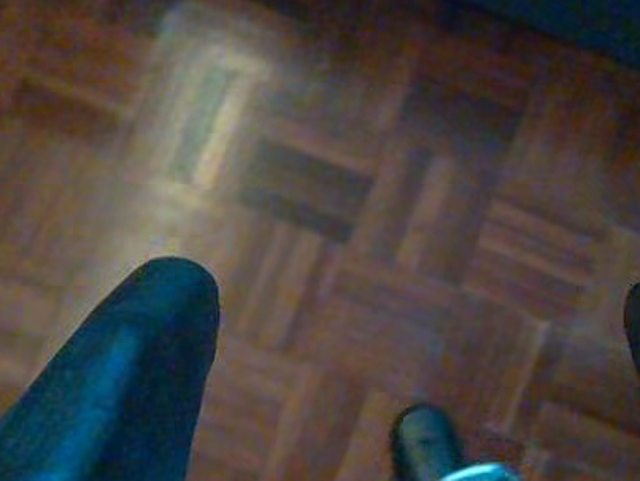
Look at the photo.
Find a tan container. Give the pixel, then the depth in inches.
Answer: No tan container in view, so I can't say.
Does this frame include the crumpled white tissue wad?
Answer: no
Does the photo show a wood parquet floor?
Answer: yes
50 inches — is the spot at pixel [574, 434] closer than that to the camera?
Answer: yes
the spot at pixel [135, 250] further than 50 inches from cam
Answer: no
